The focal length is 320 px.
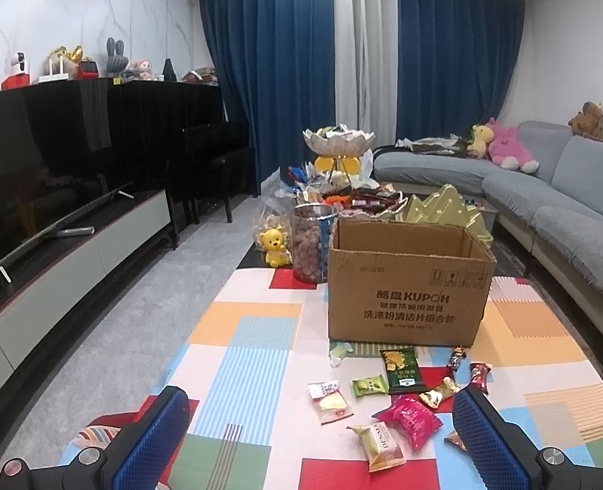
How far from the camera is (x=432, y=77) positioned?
8.066ft

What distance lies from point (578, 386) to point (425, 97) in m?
2.832

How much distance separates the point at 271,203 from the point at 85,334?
42.95 inches

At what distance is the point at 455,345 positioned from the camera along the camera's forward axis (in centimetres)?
43.7

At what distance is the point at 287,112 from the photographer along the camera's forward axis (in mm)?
2702

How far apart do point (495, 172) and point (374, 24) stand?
1.689 metres

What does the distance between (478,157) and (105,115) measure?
2.694m

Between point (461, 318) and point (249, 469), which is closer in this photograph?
point (249, 469)

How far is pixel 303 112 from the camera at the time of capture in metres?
2.699

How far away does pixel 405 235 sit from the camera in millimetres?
531

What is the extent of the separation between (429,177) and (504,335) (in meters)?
1.722

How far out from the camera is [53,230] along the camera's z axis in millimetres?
1207

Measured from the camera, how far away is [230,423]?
343 millimetres

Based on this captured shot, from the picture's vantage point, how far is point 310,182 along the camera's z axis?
1.178m

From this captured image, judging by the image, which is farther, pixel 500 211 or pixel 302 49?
pixel 302 49

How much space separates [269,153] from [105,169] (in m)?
1.570

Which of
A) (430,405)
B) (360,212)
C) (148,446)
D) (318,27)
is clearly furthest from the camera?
(318,27)

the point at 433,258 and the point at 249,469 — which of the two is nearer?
the point at 249,469

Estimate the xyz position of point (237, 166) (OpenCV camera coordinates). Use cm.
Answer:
(-50.3, -63.1, 246.6)

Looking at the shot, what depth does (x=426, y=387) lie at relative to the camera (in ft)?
1.203

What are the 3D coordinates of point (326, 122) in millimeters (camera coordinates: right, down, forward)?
(207, -1100, 2718)

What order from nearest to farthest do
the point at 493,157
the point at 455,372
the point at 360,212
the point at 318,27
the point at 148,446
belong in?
the point at 148,446, the point at 455,372, the point at 360,212, the point at 493,157, the point at 318,27

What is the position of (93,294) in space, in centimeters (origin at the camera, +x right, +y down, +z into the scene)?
(-92.5, 18.0, 119.3)
